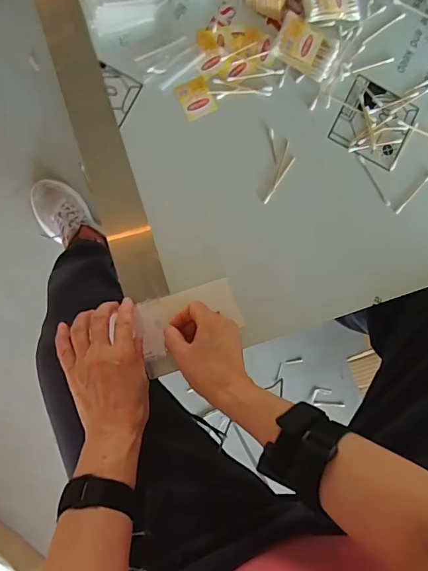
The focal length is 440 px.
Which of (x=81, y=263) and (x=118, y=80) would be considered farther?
(x=81, y=263)

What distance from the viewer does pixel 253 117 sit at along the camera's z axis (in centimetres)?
53.0

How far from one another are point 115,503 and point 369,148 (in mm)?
478

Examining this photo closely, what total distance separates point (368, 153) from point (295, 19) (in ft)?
0.589

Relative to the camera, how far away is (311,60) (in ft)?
1.702

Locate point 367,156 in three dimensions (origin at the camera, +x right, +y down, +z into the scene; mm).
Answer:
(189, -159, 539)

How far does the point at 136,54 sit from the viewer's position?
51.6cm

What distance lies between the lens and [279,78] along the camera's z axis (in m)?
0.533

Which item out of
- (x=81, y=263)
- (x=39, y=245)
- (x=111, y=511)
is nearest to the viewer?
(x=111, y=511)

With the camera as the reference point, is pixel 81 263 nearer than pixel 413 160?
No

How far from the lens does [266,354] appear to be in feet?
3.180

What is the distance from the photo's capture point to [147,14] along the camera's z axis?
0.517m

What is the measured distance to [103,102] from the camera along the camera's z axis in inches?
20.19

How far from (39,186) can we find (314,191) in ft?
2.033

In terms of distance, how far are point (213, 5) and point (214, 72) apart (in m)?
0.083

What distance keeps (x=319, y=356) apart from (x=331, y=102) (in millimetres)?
590

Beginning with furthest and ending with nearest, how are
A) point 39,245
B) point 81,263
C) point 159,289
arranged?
point 39,245 → point 81,263 → point 159,289

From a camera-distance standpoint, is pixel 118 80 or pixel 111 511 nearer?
pixel 111 511

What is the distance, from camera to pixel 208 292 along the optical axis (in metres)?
0.515

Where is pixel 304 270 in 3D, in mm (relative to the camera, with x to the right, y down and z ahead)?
(111, -18, 535)

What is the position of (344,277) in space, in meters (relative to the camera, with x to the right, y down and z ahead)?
(0.159, -0.010, 0.530)

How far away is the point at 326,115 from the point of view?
537mm

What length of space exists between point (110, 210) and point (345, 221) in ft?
0.925
